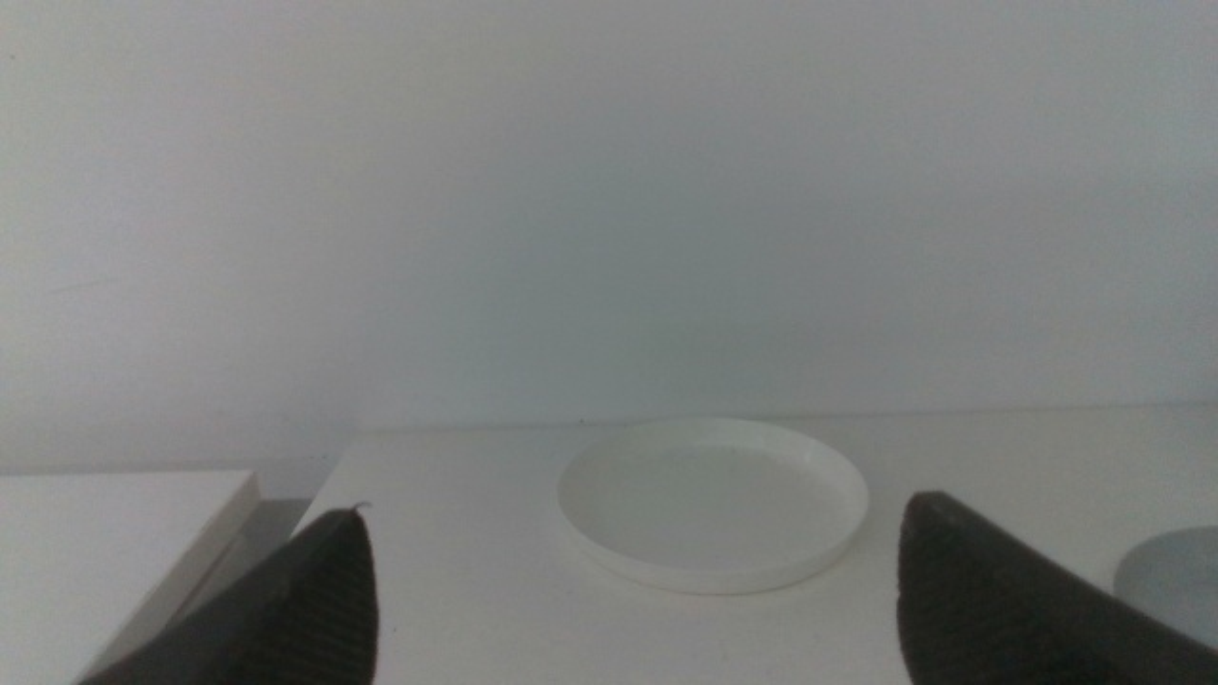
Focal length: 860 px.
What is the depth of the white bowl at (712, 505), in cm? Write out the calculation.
Physical span: about 18.0 cm
Edge pixels: (560, 506), (866, 506)
Apparent span = 866 - 560 = 306 px
Distance = focal length * physical span / apparent span = 860 * 18.0 / 306 = 50.6 cm
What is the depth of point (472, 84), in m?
0.578
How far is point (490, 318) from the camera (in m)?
0.633
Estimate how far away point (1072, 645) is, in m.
0.080
